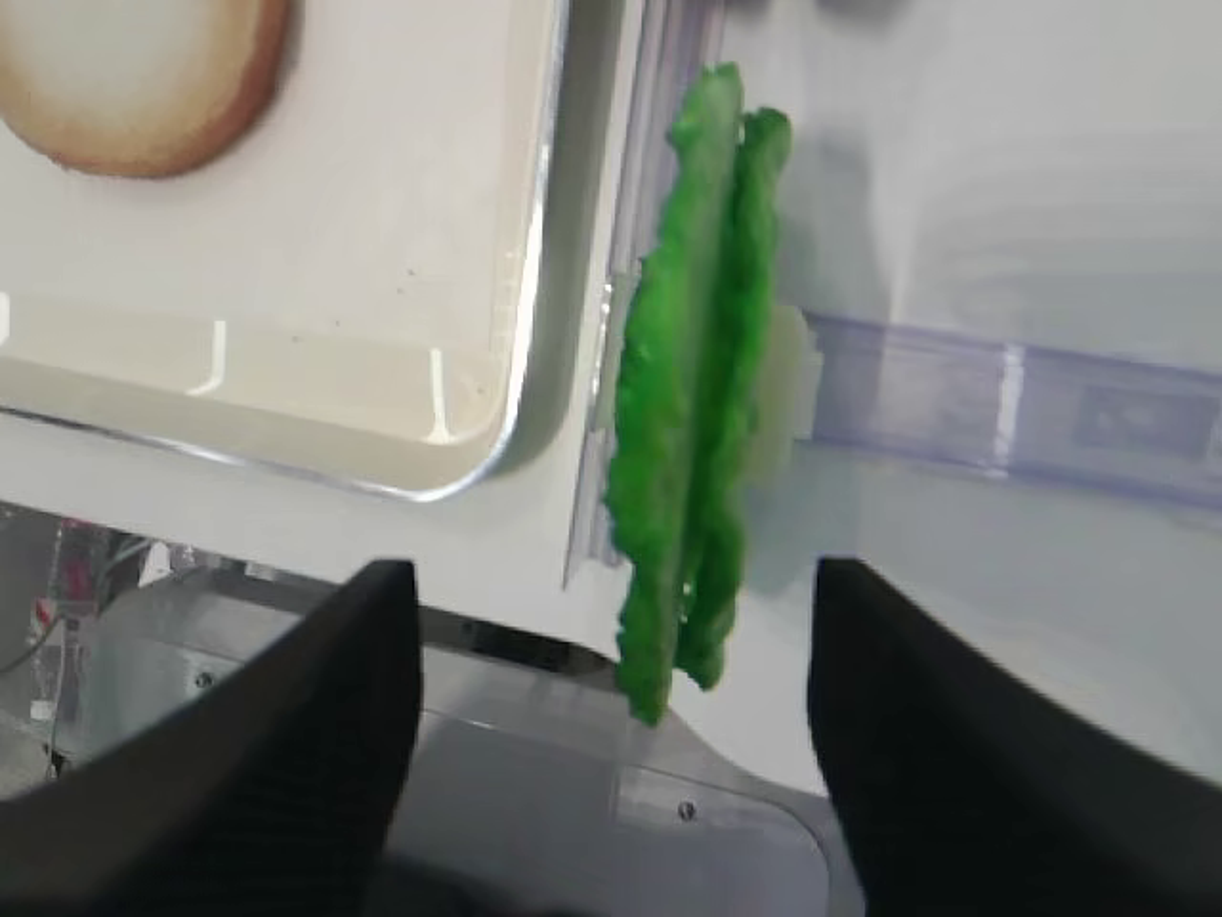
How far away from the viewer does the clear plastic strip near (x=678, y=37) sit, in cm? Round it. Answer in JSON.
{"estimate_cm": 24}

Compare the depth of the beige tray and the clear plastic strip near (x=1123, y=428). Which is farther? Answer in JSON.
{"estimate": "beige tray"}

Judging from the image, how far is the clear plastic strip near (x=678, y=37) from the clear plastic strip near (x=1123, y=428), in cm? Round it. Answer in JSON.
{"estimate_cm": 15}

